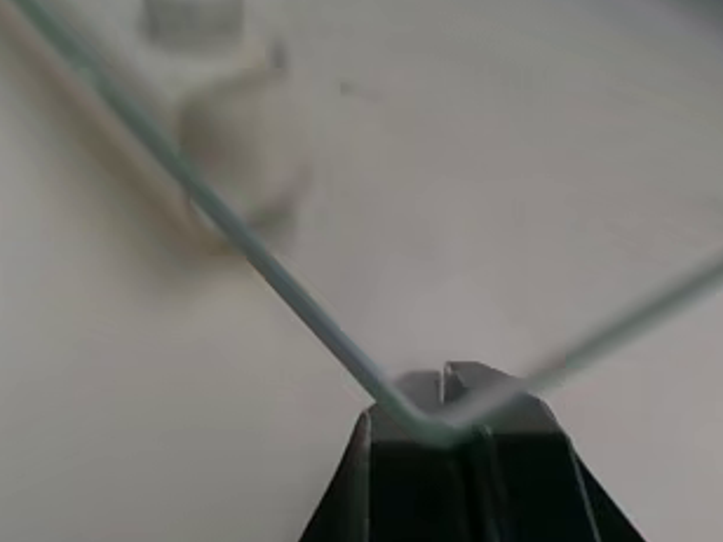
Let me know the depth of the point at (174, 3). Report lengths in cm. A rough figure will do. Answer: 12 cm
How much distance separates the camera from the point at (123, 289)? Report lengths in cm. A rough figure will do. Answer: 13 cm
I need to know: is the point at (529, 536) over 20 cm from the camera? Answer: no
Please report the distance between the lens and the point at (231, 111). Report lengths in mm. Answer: 120 mm
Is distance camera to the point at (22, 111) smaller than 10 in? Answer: yes
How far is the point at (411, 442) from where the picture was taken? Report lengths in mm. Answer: 77 mm
